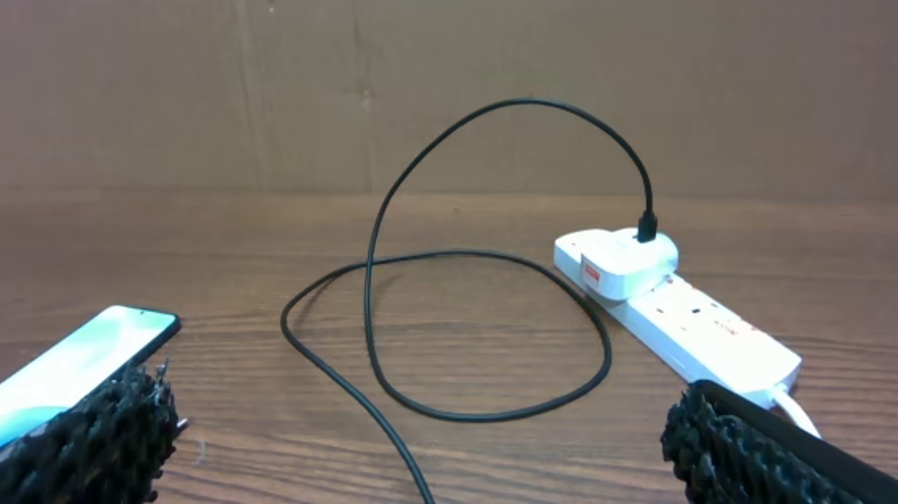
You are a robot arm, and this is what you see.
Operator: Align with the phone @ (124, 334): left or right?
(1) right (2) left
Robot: (2)
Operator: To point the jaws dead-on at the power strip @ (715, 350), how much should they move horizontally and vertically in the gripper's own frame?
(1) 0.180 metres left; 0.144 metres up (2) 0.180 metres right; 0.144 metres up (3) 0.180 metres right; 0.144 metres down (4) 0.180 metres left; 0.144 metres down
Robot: (3)
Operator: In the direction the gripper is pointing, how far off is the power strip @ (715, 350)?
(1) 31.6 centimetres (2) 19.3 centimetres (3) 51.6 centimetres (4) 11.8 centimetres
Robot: (2)
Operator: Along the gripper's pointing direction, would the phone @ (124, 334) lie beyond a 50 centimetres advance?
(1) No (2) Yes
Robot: (1)
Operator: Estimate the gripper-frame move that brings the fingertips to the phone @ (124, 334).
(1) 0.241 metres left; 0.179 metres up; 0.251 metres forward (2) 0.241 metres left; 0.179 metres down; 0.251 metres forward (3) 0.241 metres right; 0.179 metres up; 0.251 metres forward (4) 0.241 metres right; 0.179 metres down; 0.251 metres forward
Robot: (2)
